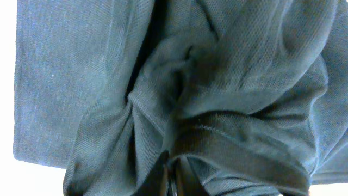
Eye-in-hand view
Operator: Does the TCP fall short of the dark knit fabric located at (x=207, y=98) after 45 mm along its heading? Answer in JSON.
Robot: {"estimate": false}
Operator: Compared with the jaws, is the dark knit fabric located at (x=207, y=98) on the left or the right? Answer in JSON.
Robot: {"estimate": "right"}
Operator: How big a vertical shift, in the gripper's frame, aims the gripper at the dark knit fabric located at (x=207, y=98) (millimetres)? Answer in JSON. Positive means up.
Robot: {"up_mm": 29}
